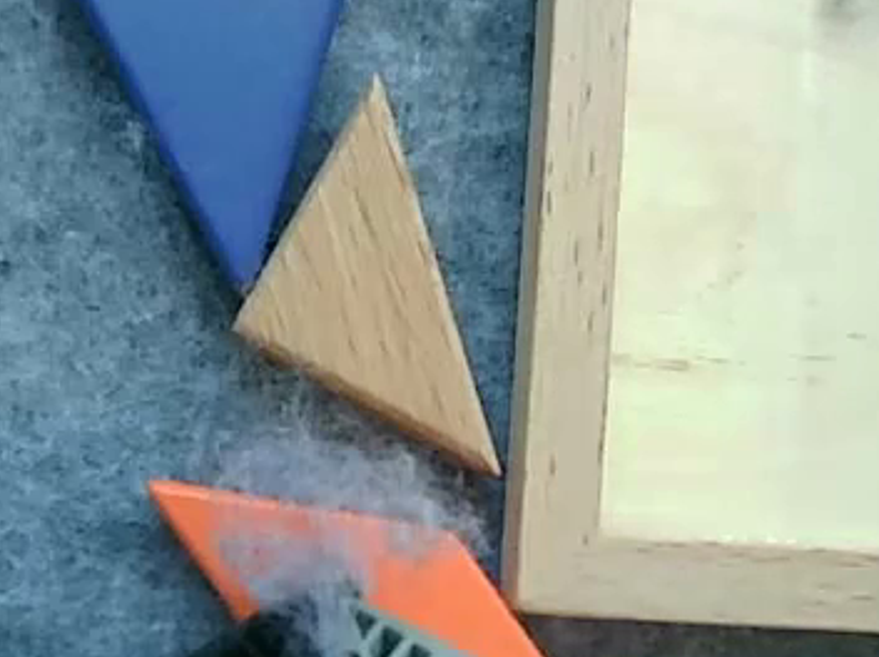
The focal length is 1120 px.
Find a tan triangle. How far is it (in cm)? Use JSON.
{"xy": [352, 307], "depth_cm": 12.5}
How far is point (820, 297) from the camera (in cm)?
14.0
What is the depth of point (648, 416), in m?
0.136
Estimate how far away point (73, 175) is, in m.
0.131
